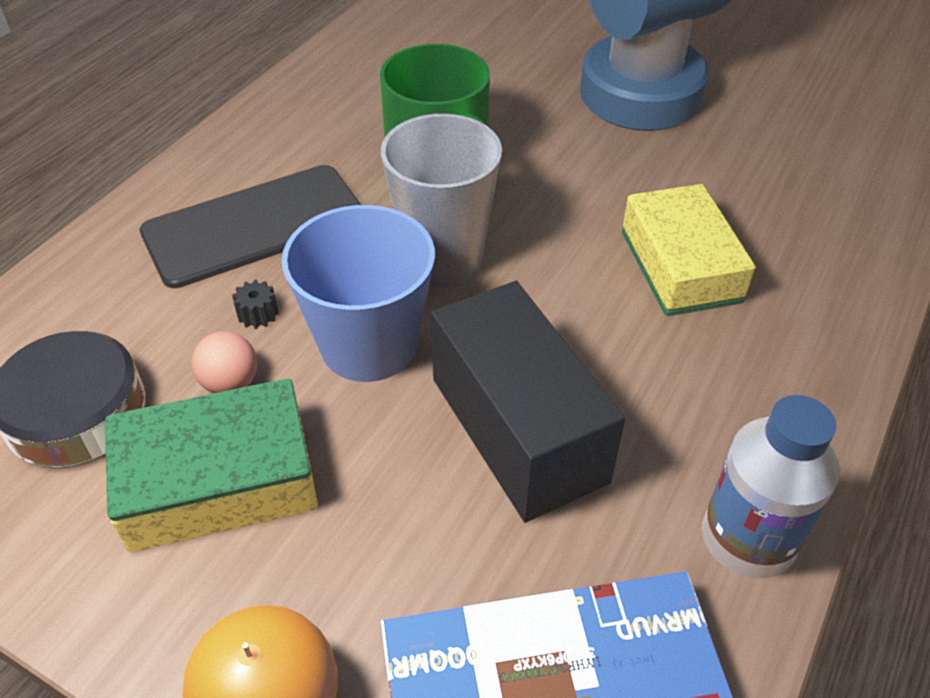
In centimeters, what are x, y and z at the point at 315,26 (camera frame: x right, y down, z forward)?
(-33.9, -73.0, 207.7)

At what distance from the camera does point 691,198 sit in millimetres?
655

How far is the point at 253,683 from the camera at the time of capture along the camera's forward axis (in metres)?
0.396

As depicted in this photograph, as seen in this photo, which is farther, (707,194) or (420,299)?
(707,194)

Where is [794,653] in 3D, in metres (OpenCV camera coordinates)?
(0.169, 0.157, 0.472)

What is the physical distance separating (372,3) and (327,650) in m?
0.683

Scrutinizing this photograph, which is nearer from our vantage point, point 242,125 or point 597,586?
point 597,586

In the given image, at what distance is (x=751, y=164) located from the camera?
74.0cm

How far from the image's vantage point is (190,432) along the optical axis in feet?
1.684

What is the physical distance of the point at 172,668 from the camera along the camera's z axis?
18.32 inches

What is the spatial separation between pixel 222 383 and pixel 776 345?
0.360 metres

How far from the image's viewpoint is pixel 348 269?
1.977 ft

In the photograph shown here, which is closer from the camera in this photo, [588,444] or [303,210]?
[588,444]

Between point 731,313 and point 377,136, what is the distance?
32.6cm

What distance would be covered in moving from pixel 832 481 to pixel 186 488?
0.331m

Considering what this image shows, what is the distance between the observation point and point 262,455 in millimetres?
503

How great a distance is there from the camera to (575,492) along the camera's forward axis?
524mm
